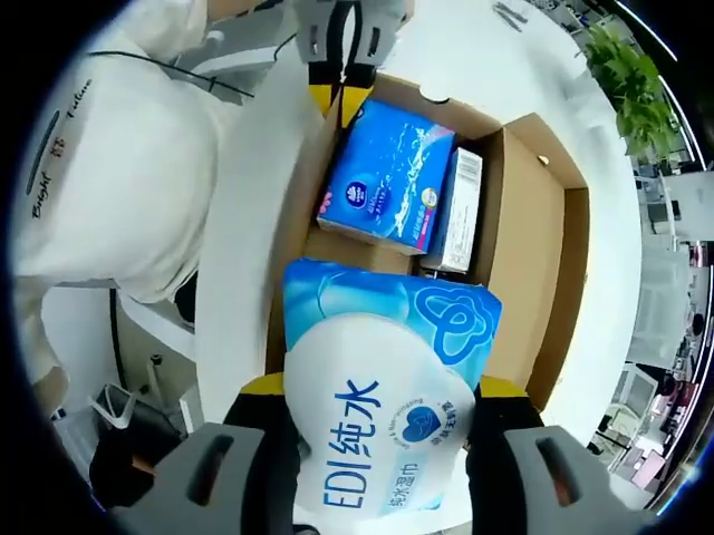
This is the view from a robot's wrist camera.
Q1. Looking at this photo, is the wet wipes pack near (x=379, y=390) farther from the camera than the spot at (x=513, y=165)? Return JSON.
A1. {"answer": false}

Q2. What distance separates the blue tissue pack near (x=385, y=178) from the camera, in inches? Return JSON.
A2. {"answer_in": 7.2}

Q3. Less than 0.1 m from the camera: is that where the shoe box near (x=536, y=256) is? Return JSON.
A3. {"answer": false}

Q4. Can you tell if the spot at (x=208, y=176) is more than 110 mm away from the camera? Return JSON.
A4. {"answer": true}

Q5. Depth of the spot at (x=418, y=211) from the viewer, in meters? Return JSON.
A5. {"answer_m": 0.191}

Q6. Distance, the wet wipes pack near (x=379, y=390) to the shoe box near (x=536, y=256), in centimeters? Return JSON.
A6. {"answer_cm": 21.8}

